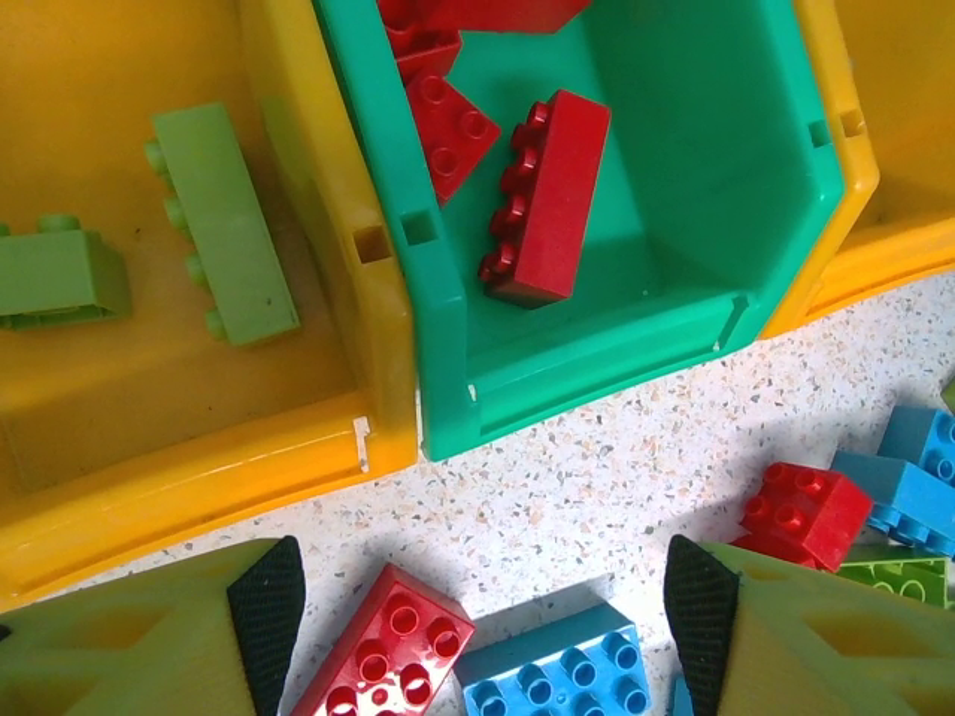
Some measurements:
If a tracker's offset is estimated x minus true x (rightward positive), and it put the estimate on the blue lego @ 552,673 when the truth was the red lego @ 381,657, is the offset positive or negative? positive
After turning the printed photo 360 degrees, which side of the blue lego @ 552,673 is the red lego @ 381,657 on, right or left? left
